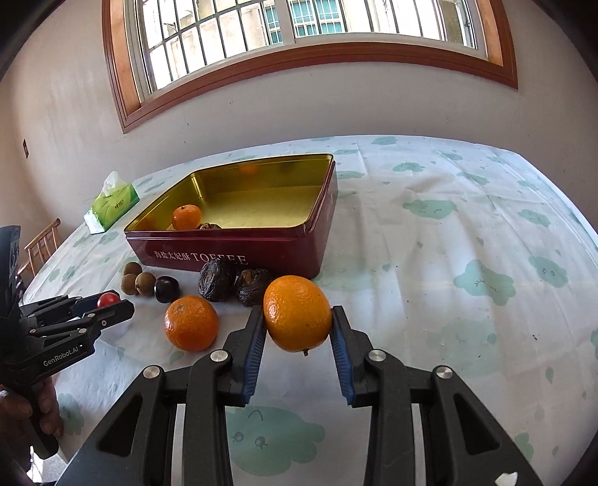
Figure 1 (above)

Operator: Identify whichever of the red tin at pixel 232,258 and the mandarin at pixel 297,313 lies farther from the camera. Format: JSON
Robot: {"result": "red tin"}
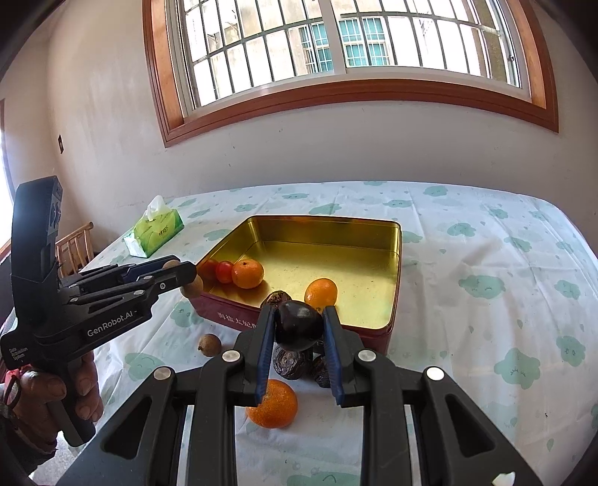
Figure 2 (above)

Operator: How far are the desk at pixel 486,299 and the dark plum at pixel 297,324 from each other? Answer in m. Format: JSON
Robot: {"result_m": 0.244}
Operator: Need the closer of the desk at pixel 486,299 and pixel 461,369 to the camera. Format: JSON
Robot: {"result": "pixel 461,369"}
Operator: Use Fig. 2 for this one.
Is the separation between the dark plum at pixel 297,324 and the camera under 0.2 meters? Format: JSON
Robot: {"result": true}
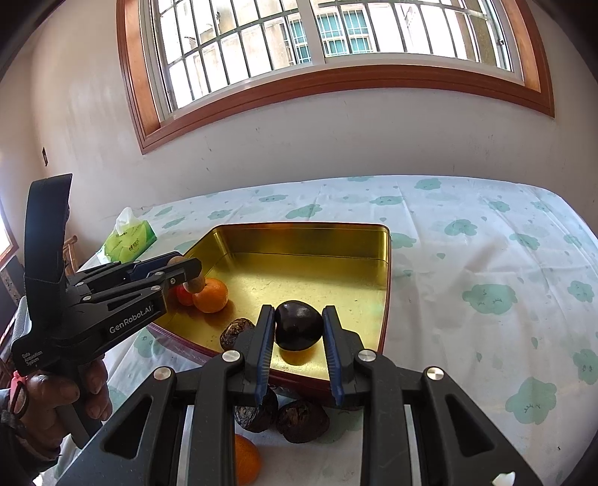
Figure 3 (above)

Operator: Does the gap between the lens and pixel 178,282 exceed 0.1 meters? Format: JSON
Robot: {"result": true}
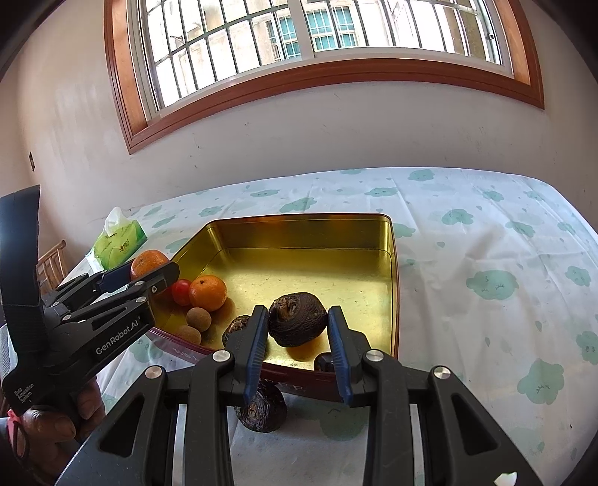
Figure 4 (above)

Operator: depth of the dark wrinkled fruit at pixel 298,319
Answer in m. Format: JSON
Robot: {"result_m": 0.114}
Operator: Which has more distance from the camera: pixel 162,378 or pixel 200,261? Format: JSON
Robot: {"result": "pixel 200,261"}
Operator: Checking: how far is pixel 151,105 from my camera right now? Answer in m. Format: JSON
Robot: {"result_m": 0.700}
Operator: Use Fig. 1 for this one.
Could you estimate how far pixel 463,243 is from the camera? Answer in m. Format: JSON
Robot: {"result_m": 0.184}
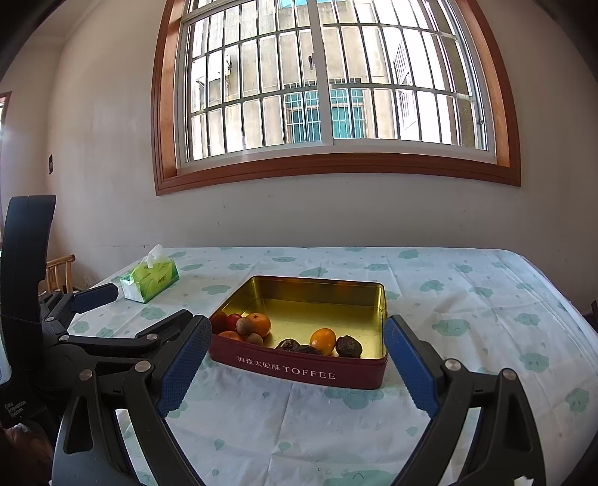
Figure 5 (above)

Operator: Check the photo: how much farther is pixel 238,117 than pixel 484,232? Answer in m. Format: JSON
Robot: {"result_m": 0.290}
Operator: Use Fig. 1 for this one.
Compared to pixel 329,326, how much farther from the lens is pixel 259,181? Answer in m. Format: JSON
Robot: {"result_m": 0.228}
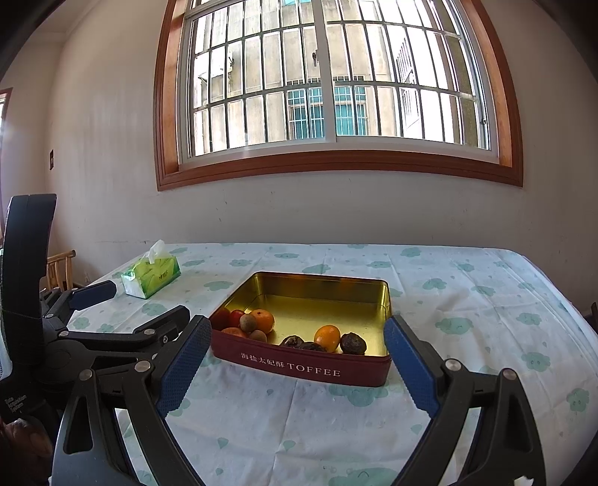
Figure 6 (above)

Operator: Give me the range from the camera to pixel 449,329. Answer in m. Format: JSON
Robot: {"result_m": 0.290}
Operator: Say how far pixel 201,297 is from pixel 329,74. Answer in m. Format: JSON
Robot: {"result_m": 0.876}
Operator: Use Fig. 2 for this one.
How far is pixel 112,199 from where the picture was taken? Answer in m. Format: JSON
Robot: {"result_m": 1.231}
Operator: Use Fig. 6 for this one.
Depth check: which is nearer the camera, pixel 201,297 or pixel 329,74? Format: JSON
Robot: {"result": "pixel 201,297"}
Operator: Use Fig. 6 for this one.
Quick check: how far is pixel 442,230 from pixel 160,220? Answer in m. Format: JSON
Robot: {"result_m": 1.207}
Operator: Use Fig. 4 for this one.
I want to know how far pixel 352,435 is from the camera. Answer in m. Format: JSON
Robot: {"result_m": 0.116}
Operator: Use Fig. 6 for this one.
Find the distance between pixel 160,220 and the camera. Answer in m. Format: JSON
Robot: {"result_m": 0.961}
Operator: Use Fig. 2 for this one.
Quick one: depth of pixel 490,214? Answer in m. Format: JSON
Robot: {"result_m": 0.349}
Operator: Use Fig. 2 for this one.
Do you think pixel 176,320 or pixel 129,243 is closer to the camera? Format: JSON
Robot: {"result": "pixel 176,320"}
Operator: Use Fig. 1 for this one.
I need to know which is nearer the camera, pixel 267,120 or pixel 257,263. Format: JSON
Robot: {"result": "pixel 257,263"}
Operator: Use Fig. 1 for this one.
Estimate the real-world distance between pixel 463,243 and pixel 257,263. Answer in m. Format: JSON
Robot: {"result_m": 0.197}
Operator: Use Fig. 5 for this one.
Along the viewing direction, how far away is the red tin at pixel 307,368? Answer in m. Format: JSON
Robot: {"result_m": 0.235}
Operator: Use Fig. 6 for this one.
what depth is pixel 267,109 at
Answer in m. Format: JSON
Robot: {"result_m": 0.899}
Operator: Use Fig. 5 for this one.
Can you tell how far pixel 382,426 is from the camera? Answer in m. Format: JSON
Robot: {"result_m": 0.175}
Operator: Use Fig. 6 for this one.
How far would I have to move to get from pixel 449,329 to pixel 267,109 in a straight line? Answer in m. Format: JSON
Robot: {"result_m": 1.059}
